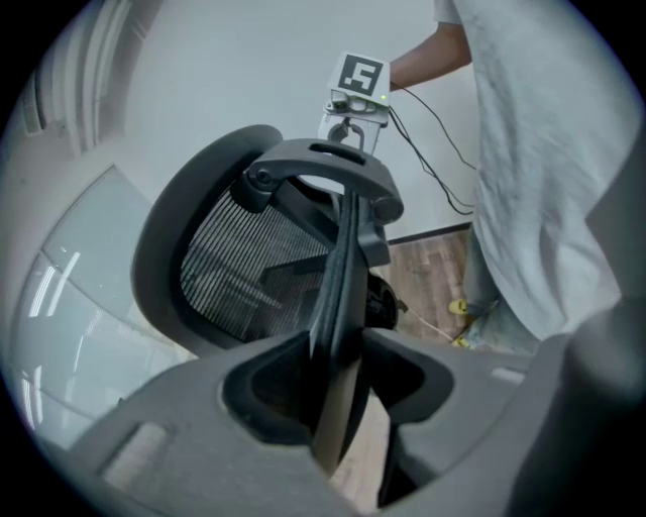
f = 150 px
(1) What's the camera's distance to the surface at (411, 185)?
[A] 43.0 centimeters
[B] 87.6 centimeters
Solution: [B]
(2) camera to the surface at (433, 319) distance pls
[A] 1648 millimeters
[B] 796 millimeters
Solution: [B]
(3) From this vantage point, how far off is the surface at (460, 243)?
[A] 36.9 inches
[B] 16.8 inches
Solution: [A]
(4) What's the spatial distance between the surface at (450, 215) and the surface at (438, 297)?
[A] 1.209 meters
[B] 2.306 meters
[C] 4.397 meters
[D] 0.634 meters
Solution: [D]
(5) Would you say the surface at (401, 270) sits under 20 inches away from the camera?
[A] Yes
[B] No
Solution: [B]
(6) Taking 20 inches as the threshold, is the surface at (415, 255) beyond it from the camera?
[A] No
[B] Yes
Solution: [B]
